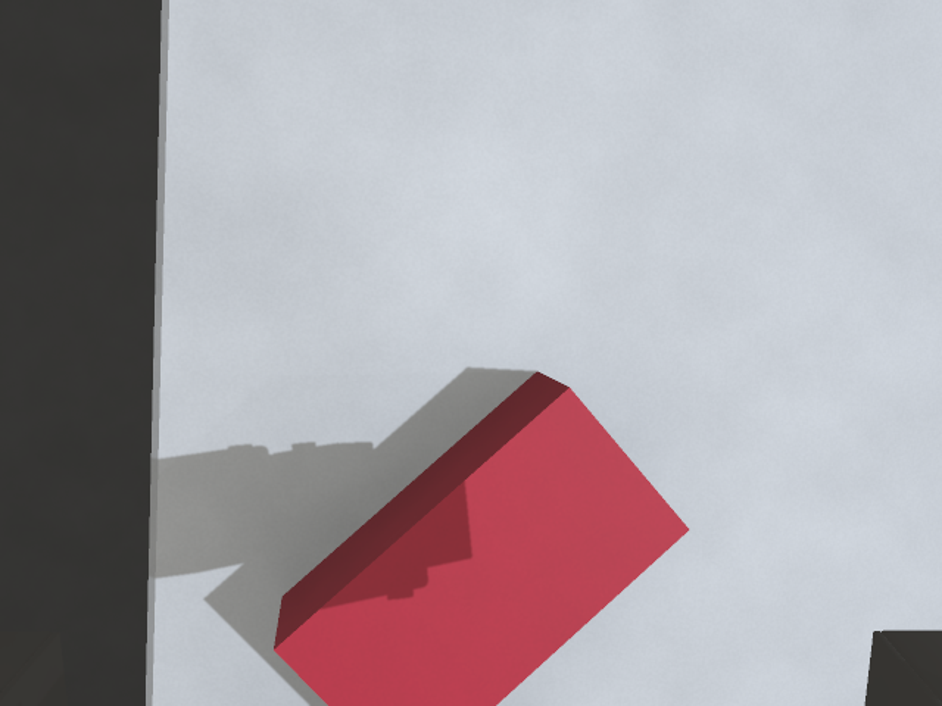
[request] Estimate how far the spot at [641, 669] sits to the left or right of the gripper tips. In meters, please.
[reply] 0.045 meters right to line up with the spot at [641, 669].
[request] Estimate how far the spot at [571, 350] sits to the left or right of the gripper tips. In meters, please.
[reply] 0.026 meters right to line up with the spot at [571, 350].
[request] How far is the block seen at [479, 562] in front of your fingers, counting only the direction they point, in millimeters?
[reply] 71 millimeters along the approach axis.
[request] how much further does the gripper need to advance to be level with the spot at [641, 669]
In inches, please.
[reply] 4.0 inches along the approach axis.
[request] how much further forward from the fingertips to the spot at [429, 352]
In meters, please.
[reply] The spot at [429, 352]: 0.105 meters.
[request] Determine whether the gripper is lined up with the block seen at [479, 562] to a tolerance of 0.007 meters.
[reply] no
